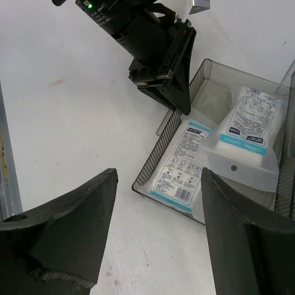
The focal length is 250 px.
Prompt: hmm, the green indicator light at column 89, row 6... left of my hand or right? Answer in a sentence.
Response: Compared with the jaws, the green indicator light at column 89, row 6 is off to the left.

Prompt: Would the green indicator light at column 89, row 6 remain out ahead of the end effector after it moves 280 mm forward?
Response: no

